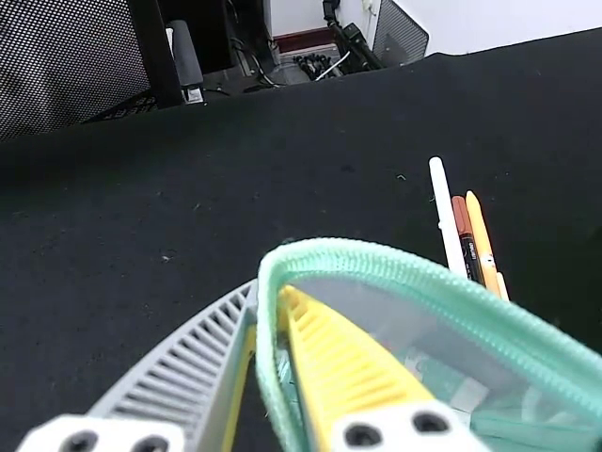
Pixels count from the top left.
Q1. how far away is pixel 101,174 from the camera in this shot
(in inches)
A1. It's roughly 11.9 in from the lens.

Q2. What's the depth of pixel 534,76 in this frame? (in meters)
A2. Estimated at 0.328 m.

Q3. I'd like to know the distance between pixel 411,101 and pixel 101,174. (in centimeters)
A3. That's roughly 23.2 cm.

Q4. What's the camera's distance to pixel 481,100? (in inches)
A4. I'd estimate 12.6 in.

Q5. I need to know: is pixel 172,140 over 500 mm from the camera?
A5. no

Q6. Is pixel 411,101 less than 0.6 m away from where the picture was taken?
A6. yes

